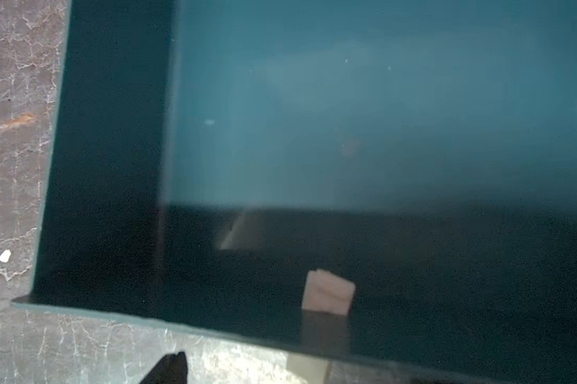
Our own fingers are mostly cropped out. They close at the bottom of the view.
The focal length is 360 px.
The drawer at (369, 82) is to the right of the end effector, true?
yes
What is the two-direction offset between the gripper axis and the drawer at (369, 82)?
0.031 m to the right; 0.053 m up
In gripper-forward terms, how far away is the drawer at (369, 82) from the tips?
approx. 0.089 m
